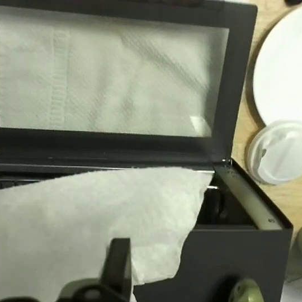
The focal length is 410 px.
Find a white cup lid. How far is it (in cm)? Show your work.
Pixel: (285, 154)
Endpoints: (269, 125), (295, 179)
Size in the image = √((295 - 269)² + (179 - 125)²) = 60 px
True size ≈ 8.0 cm
Depth = focal length · true size / size in the image = 410 · 8.0 / 60 = 54.7 cm
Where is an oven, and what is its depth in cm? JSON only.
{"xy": [235, 252], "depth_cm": 34.5}
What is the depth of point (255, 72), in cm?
49.3
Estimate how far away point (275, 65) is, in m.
0.498
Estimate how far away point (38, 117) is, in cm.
47.5
